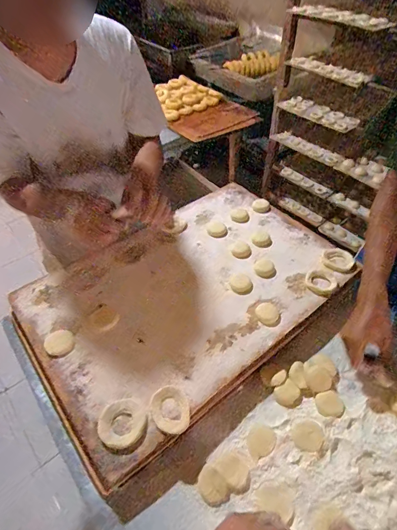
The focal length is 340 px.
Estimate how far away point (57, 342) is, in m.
0.58
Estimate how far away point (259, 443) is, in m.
0.53
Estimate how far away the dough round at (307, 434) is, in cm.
53.1
